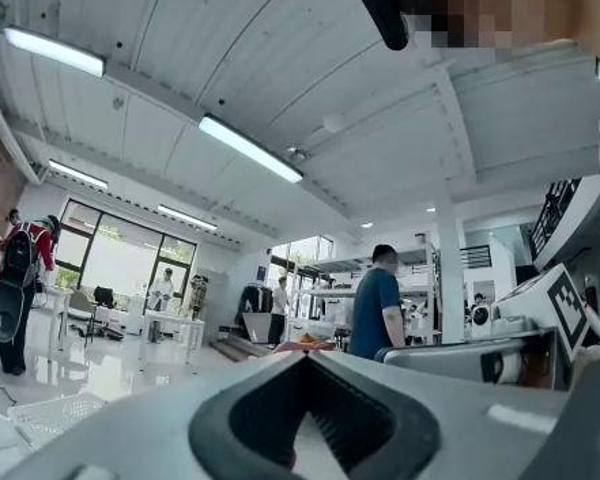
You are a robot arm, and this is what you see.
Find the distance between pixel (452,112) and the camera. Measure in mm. 1352 mm from the camera.
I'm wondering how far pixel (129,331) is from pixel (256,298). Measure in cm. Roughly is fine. About 334 cm apart.
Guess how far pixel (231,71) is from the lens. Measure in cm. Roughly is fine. Close to 145 cm.
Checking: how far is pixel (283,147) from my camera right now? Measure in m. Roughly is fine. 2.30 m.
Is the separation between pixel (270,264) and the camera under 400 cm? no
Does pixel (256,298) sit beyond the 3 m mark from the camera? yes
